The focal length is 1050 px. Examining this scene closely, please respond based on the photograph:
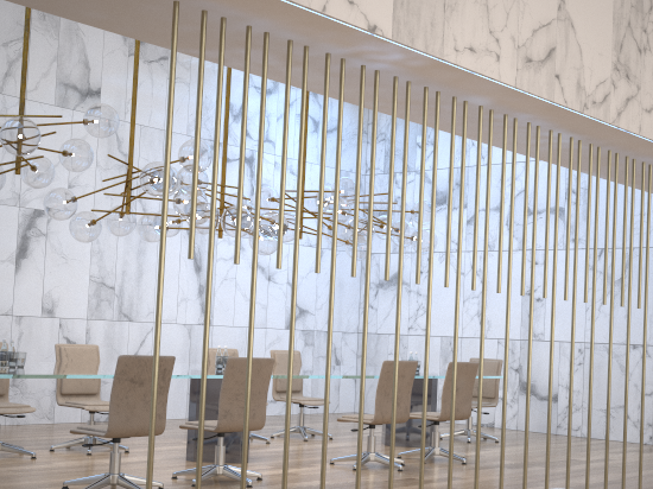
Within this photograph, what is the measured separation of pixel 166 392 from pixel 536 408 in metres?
7.78

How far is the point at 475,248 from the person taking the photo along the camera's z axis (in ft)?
18.2

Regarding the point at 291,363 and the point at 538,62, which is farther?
the point at 538,62

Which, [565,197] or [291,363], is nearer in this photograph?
[291,363]

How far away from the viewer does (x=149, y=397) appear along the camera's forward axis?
24.6 ft

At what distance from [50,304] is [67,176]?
60.8 inches

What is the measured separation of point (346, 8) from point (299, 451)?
22.8 feet

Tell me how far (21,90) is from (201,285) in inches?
242

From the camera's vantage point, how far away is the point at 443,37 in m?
4.92

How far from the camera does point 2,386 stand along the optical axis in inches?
379

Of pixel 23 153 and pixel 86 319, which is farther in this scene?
pixel 86 319

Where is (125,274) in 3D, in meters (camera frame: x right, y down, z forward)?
(-2.52, 0.38, 13.32)

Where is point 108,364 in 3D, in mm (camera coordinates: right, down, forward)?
(-1962, 1090, 9560)

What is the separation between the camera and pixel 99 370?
8248 mm

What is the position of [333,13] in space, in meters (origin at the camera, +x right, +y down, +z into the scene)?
(0.03, -0.95, 4.36)

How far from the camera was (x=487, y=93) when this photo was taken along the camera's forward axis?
5.52 m

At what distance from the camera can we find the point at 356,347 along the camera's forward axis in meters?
16.5

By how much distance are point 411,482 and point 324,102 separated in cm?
481

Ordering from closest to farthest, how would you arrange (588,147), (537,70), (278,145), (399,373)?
(537,70), (588,147), (399,373), (278,145)

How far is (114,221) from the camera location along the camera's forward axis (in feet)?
31.2

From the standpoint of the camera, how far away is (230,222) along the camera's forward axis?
9149 millimetres

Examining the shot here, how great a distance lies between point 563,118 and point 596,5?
0.67 m

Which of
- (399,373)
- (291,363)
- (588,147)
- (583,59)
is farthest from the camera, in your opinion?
(399,373)
